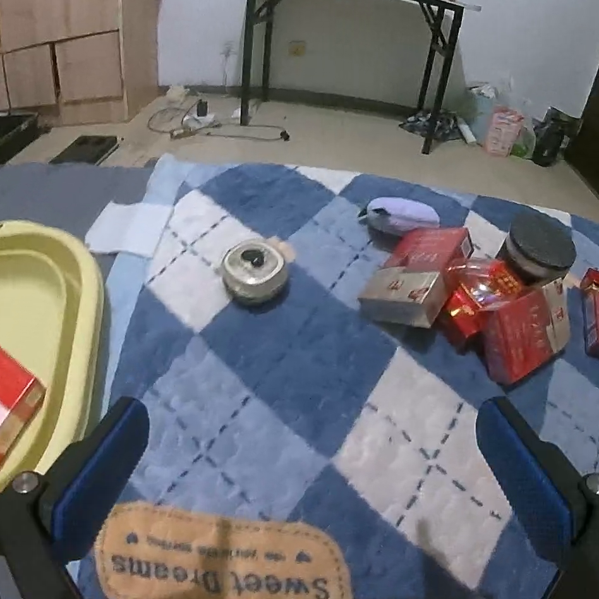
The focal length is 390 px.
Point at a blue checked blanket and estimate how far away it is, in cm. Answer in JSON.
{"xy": [290, 379], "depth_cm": 25.4}
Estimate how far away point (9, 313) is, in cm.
25.8
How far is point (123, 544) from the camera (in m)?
0.166
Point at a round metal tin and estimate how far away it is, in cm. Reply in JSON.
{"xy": [253, 268], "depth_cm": 27.9}
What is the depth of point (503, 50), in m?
1.696
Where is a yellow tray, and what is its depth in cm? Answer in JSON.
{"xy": [18, 259], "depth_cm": 27.3}
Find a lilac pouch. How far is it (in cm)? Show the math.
Location: (404, 215)
Opposite edges: (396, 237), (403, 198)
Size in the image = √((403 − 396)² + (237 − 198)²) = 40 px
Real size ≈ 3.5 cm
Depth = focal length × real size ÷ size in the image = 390 × 3.5 ÷ 40 = 34.1 cm
